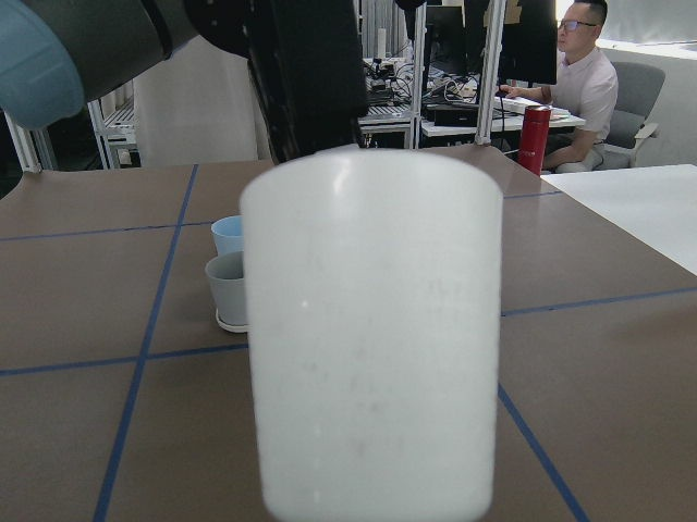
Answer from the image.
- I'd like to know which is nearer the camera: pixel <539, 159> or pixel <294, 200>.
A: pixel <539, 159>
B: pixel <294, 200>
- B
- I'd like to know which is nearer the camera: pixel <217, 182> or pixel <281, 107>.
A: pixel <281, 107>
B: pixel <217, 182>
- A
- I'd like to know which is nearer the camera: pixel <2, 240> or pixel <390, 382>.
A: pixel <2, 240>
B: pixel <390, 382>
- B
- Find the depth of pixel <264, 297>.
A: 142 mm
B: 474 mm
C: 77 mm
D: 259 mm
- A
- Please compute the straight-line distance between pixel <281, 107> and pixel <264, 297>.
A: 91 mm
B: 254 mm
C: 55 mm
D: 152 mm
- A
